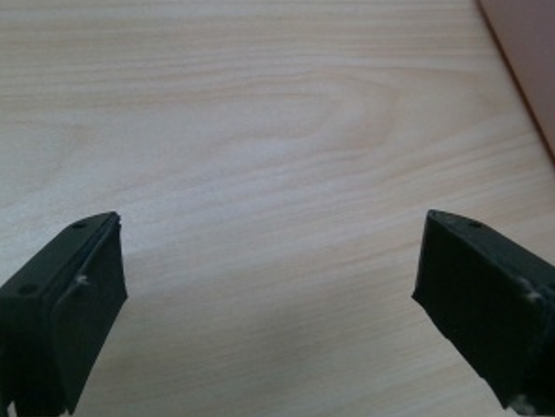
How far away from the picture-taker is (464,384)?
156 mm

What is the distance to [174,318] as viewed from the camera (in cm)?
12.4

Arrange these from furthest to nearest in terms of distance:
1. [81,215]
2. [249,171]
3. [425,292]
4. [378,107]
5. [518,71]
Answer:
[518,71] → [378,107] → [249,171] → [81,215] → [425,292]

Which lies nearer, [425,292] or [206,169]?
[425,292]

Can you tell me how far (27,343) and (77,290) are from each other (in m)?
0.012

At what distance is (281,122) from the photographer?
6.00 inches

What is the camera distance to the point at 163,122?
0.136m

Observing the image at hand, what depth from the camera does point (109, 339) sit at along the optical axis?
11.6cm

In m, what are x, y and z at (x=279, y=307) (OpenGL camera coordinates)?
(0.000, -0.033, -0.137)

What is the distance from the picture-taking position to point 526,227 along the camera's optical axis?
0.184 m

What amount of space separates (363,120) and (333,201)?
3.7cm

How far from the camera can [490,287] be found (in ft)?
0.259

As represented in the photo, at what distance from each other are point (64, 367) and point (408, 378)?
0.401ft

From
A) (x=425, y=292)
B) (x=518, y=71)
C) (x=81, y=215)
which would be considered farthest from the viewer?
(x=518, y=71)

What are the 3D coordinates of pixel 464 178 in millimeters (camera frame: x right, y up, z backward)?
(77, 12, -178)

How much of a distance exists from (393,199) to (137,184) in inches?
3.79

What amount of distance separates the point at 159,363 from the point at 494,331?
0.089 metres

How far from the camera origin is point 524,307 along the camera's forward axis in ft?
0.236

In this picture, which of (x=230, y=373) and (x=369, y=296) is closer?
(x=230, y=373)

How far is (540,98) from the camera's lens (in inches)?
7.55

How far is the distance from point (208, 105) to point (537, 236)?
0.489ft

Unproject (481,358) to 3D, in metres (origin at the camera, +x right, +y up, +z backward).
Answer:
(0.039, -0.029, -0.082)
